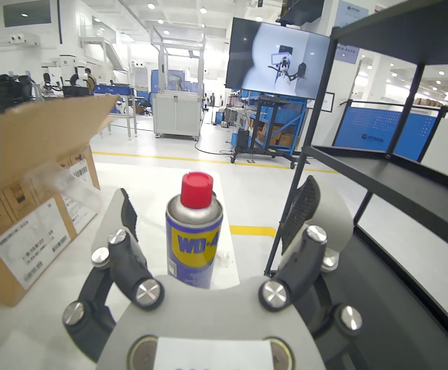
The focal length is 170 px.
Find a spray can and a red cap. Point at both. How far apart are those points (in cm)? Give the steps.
Spray can: pixel (193, 212), depth ≈ 16.3 cm
Red cap: pixel (196, 184), depth ≈ 16.0 cm
Gap across the image ≈ 2.7 cm
Depth gap = 16.3 - 16.0 = 0.3 cm
Straight-line distance = √(gap across the image² + depth gap²) = √(2.7² + 0.3²) = 2.7 cm
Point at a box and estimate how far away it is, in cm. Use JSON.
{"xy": [41, 135], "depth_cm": 18.0}
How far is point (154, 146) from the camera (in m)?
2.954
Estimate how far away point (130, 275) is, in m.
0.064
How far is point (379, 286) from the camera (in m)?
0.474
